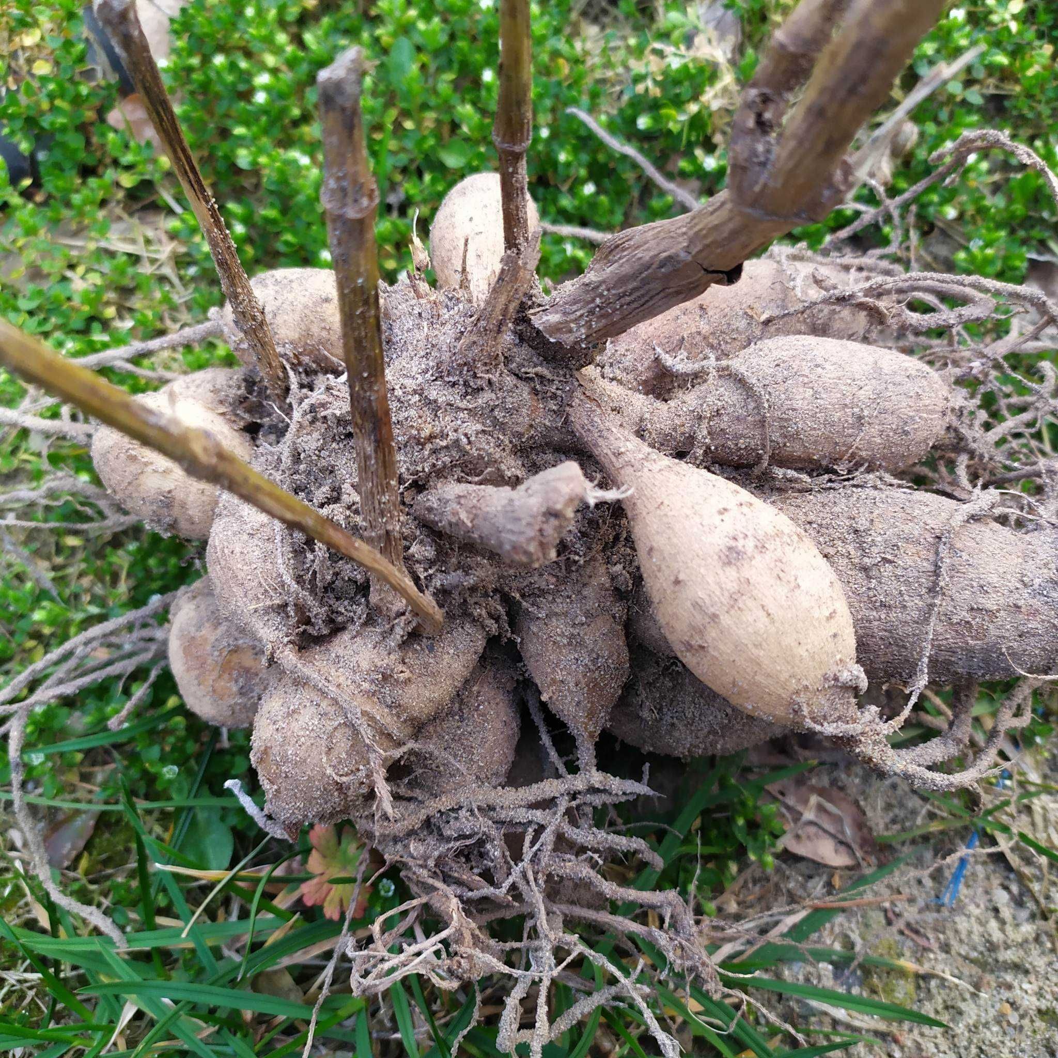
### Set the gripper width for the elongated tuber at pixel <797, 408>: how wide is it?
42 millimetres

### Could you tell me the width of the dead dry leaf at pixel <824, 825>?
30 millimetres

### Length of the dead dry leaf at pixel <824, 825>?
49 millimetres

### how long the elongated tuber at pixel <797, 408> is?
113 millimetres

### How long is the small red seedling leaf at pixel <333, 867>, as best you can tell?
34 millimetres

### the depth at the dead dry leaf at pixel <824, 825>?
446 millimetres

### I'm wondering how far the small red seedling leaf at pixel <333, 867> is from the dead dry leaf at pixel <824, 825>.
187 millimetres

